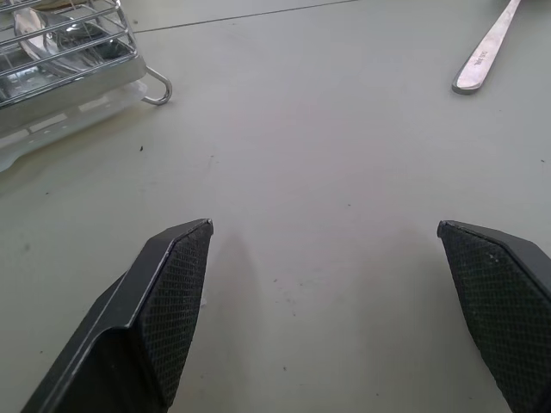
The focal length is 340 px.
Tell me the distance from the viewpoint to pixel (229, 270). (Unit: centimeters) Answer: 11.0 centimeters.
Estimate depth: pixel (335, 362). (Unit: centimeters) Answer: 8.9 centimeters.
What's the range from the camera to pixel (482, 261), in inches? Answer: 3.0 inches.
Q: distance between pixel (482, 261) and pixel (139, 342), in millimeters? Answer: 74 millimeters.
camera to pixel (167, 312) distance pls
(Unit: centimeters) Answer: 6.7 centimeters.
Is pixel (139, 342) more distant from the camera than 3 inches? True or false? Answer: False.
